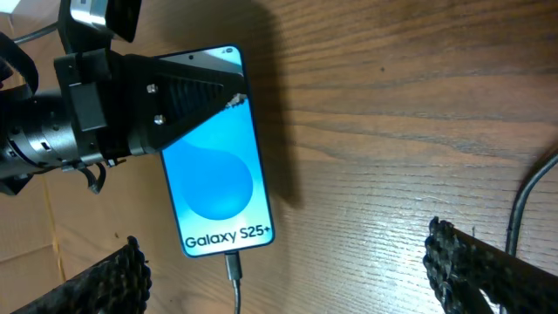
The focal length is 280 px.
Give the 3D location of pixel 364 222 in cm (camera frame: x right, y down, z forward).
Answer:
(6.6, 5.1, 21.4)

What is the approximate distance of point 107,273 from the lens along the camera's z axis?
0.250ft

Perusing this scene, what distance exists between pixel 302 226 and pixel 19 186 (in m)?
0.23

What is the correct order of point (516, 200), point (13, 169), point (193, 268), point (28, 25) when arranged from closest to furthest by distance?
point (516, 200) → point (13, 169) → point (193, 268) → point (28, 25)

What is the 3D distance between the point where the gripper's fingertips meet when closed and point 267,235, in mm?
128

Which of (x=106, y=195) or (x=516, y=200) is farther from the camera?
(x=106, y=195)

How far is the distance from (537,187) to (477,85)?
6.3 cm

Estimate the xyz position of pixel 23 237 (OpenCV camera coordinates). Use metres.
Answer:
(-0.673, 0.218, 0.744)

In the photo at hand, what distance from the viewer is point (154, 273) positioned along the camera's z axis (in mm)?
445

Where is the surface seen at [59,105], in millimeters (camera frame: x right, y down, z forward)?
(-142, -33, 183)

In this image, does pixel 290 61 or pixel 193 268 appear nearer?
pixel 290 61

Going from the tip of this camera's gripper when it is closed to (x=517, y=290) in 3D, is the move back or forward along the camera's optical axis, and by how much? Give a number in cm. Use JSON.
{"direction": "back", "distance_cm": 3.8}

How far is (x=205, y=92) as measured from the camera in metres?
0.20

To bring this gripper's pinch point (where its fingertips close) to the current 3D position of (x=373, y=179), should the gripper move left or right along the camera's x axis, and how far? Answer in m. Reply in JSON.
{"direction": "right", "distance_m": 0.070}

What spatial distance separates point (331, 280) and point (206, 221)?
11.8 centimetres

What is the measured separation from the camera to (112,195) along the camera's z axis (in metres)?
0.49

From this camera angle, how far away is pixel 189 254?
0.22 m

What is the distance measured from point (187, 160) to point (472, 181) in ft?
0.62

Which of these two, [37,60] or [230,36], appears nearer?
[230,36]

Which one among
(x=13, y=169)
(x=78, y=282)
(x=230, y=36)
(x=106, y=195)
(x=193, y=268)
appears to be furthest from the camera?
(x=106, y=195)

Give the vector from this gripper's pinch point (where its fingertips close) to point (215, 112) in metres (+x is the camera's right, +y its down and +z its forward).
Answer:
(-0.043, -0.066, 0.105)

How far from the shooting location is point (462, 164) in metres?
0.17

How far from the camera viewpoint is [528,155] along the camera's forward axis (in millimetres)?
150

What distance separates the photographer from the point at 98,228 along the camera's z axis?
56.1 centimetres

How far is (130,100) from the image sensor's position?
18.3 centimetres

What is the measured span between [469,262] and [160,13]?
36.8 centimetres

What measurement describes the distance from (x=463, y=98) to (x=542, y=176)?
0.06 metres
